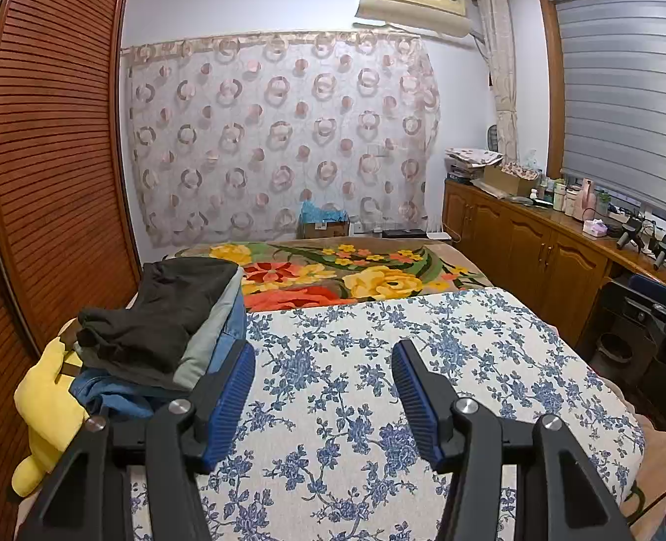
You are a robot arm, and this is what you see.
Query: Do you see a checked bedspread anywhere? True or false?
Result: False.
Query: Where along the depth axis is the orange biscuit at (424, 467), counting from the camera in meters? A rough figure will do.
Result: Not visible.
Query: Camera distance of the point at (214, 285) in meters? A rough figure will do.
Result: Around 0.4 m.
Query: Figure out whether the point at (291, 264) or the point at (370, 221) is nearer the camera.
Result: The point at (291, 264).
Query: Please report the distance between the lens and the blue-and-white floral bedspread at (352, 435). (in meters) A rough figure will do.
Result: Around 0.3 m.
